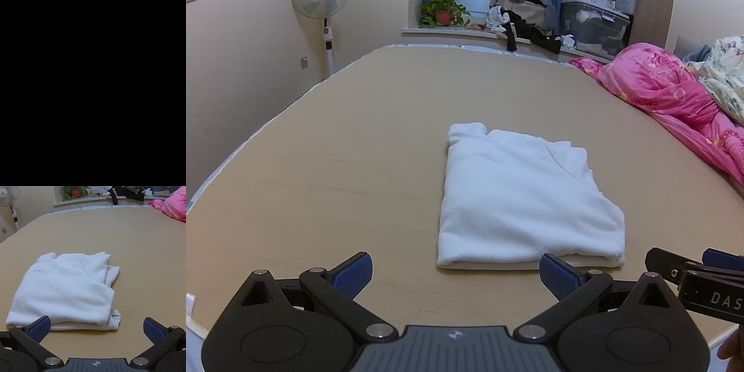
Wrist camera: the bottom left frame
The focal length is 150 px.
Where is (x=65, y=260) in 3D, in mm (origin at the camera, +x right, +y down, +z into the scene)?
(-74, -49, 399)

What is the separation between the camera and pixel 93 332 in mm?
263

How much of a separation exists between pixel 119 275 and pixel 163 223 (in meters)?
0.622

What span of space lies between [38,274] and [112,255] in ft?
0.881

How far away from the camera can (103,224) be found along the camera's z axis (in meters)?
0.832

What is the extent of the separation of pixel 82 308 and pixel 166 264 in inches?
12.74

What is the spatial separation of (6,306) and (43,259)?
17.0 centimetres

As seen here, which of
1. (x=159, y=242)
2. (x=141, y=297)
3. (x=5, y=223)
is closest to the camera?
(x=141, y=297)

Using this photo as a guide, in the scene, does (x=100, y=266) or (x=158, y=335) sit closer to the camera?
(x=158, y=335)

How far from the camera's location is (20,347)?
0.232ft

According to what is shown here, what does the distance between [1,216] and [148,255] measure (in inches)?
83.91

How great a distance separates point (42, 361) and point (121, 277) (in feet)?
1.190

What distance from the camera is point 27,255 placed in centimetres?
60.7

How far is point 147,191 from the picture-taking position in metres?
1.744

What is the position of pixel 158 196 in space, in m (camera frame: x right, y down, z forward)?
(0.882, -1.143, 1.708)

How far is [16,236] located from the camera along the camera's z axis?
0.898 metres

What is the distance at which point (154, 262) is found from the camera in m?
0.453

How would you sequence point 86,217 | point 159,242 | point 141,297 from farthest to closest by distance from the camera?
point 86,217, point 159,242, point 141,297

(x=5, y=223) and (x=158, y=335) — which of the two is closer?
(x=158, y=335)

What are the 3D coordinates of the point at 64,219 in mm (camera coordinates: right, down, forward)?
(-221, -455, 1070)

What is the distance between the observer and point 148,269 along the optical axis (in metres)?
0.423

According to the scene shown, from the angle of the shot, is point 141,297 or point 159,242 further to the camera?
point 159,242

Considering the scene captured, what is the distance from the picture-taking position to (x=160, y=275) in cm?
39.5
